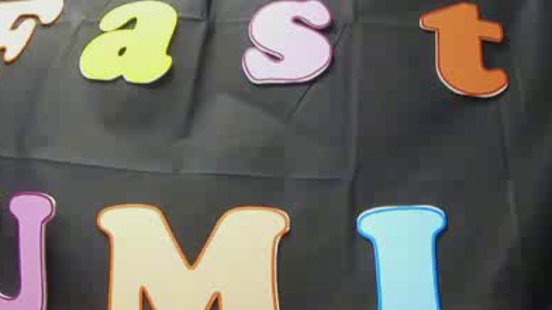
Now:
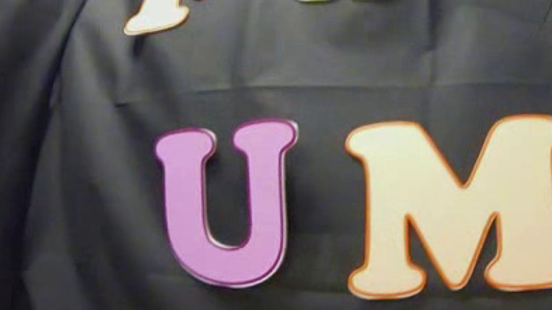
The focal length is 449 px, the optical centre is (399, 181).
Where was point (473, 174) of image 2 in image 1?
[200, 256]
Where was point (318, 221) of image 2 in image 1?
[76, 283]
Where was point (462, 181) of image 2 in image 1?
[190, 262]
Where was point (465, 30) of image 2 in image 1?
[218, 119]
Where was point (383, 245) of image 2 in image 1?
out of view
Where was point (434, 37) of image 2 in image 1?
[189, 125]
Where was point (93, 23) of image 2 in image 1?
out of view
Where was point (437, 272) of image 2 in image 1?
out of view
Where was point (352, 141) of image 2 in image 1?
[102, 218]
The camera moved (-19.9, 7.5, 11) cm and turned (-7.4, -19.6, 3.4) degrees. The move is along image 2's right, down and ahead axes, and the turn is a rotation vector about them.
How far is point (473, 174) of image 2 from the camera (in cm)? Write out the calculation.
Same point in image 1: (200, 256)
Lens distortion: too large to triangulate
Depth ≈ 70.0 cm
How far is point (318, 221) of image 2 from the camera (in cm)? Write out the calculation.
Same point in image 1: (76, 283)
Lens distortion: too large to triangulate
Depth ≈ 71.3 cm
